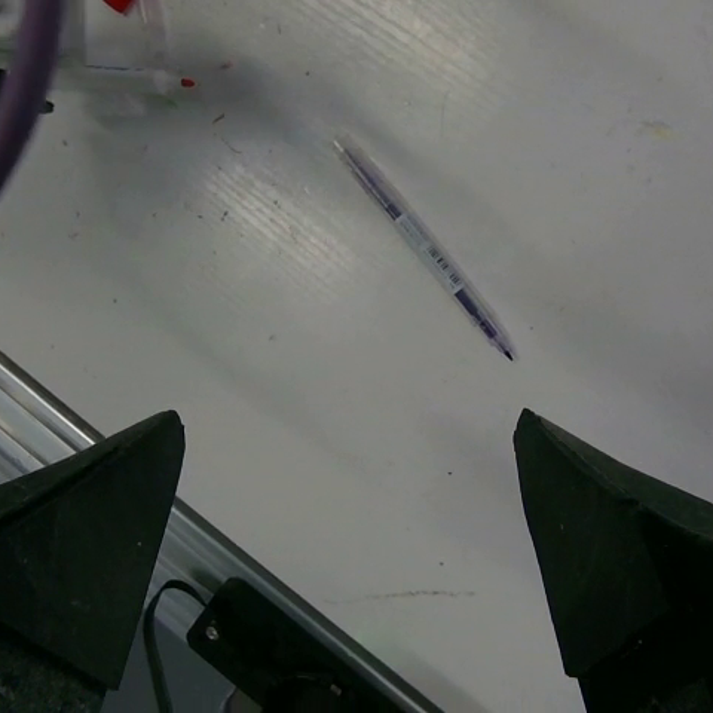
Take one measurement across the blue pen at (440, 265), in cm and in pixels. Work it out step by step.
Actual size ≈ 14.7 cm
Opposite edges: (338, 138), (514, 356)
Apparent size = √((514 - 338)² + (356 - 138)²) = 280 px
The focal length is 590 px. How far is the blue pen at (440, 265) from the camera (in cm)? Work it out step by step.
Depth = focal length × actual size / apparent size = 590 × 14.7 / 280 = 31.0 cm
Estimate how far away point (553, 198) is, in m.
0.28
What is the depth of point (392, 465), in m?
0.34
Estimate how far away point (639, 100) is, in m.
0.26
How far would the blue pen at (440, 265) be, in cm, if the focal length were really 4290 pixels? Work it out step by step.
Depth = focal length × actual size / apparent size = 4290 × 14.7 / 280 = 225.2 cm
